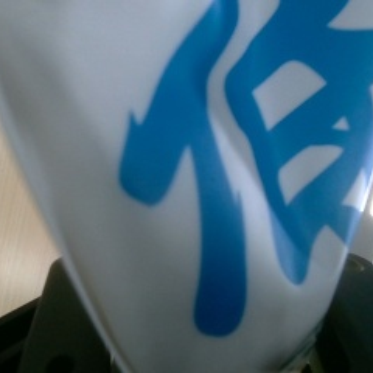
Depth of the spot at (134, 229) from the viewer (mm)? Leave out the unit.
60
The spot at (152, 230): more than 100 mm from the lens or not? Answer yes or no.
No.
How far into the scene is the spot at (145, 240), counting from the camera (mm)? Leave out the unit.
60
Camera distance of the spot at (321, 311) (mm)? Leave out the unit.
67
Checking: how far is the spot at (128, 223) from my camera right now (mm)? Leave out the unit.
59
